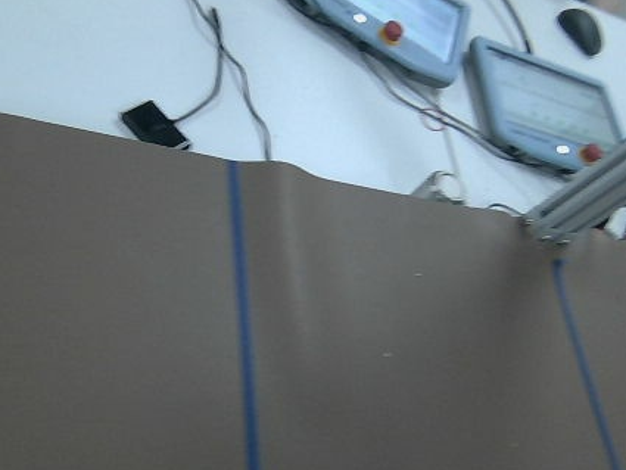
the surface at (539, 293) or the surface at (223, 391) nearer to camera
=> The surface at (223, 391)
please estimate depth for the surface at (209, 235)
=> 63.7 centimeters
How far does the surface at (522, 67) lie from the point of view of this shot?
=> 104.1 centimeters
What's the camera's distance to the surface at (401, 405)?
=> 60.8 centimeters
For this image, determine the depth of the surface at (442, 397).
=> 62.6 centimeters
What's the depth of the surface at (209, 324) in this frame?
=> 58.4 centimeters
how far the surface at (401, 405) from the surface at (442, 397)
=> 4.3 centimeters
